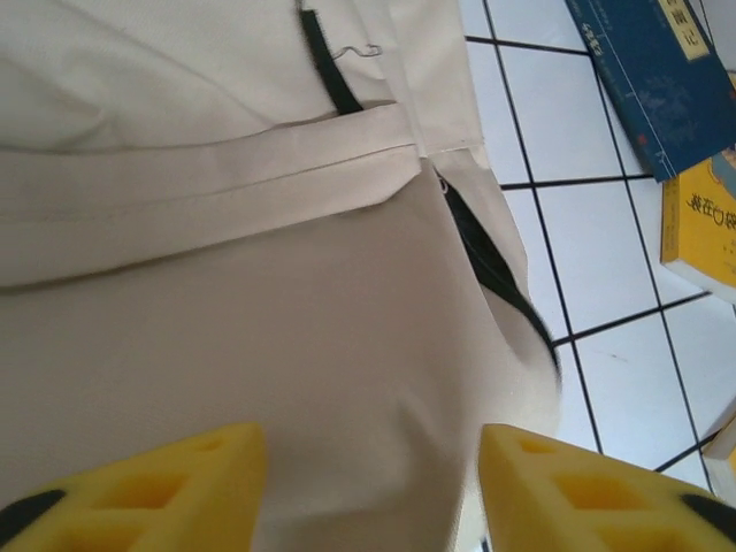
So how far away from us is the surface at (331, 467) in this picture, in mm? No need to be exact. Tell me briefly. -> 138mm.
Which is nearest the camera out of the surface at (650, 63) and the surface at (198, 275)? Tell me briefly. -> The nearer one is the surface at (198, 275).
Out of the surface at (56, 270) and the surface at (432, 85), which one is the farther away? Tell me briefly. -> The surface at (432, 85) is farther.
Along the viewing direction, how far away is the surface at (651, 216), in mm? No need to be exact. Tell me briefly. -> Depth: 345mm.
